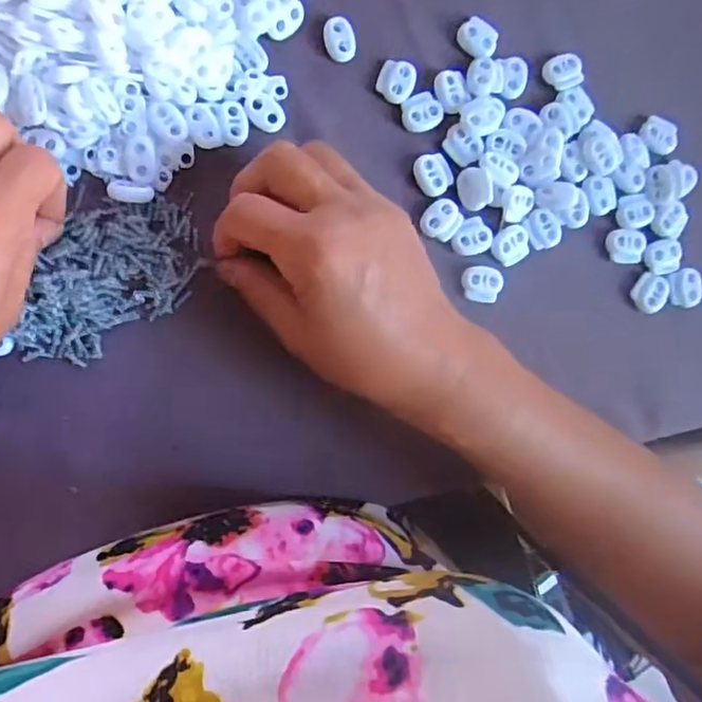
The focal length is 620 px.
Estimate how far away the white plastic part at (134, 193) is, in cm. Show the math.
Edges: (106, 187), (153, 198)
Physical size ≈ 2.4 cm
Apparent size = √((153 − 106)² + (198 − 187)²) = 48 px
Depth = focal length × physical size ÷ apparent size = 620 × 2.4 ÷ 48 = 31.0 cm
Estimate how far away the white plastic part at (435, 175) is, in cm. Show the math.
Edges: (423, 154), (440, 195)
Physical size ≈ 2.4 cm
Apparent size = √((440 − 423)² + (195 − 154)²) = 44 px
Depth = focal length × physical size ÷ apparent size = 620 × 2.4 ÷ 44 = 33.8 cm
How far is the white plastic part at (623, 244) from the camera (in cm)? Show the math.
Edges: (604, 244), (647, 244)
Physical size ≈ 2.4 cm
Apparent size = 647 − 604 = 43 px
Depth = focal length × physical size ÷ apparent size = 620 × 2.4 ÷ 43 = 34.6 cm
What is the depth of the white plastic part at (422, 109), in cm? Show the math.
Edges: (401, 112), (444, 112)
Physical size ≈ 2.3 cm
Apparent size = 444 − 401 = 43 px
Depth = focal length × physical size ÷ apparent size = 620 × 2.3 ÷ 43 = 33.2 cm
